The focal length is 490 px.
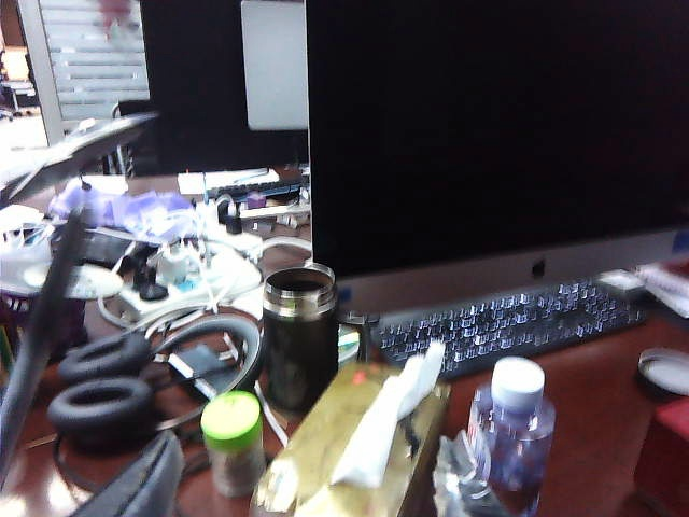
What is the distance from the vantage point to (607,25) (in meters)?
0.563

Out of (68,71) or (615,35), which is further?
(68,71)

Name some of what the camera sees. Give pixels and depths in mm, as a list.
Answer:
- gold tissue pack [324,453]: 372 mm

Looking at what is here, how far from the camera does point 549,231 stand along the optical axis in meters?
0.656

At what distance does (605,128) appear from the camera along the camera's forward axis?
24.42 inches

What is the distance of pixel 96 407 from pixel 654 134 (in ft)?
2.427

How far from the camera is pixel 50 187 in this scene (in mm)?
614

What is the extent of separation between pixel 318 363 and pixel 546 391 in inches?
11.03

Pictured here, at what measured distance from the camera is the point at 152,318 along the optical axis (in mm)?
694

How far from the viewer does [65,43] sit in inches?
86.81

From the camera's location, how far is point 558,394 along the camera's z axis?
0.582 metres

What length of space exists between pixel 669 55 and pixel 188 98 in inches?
30.79

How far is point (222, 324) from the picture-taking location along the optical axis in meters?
0.631

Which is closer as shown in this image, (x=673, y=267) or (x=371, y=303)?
(x=371, y=303)

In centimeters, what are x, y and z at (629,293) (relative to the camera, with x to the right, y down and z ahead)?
(44.3, 5.8, 78.3)

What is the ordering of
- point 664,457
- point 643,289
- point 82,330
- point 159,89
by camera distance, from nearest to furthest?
point 664,457, point 82,330, point 643,289, point 159,89

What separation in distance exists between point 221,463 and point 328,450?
0.116 meters

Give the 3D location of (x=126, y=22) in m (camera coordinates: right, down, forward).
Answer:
(-1.030, -1.079, 2.260)
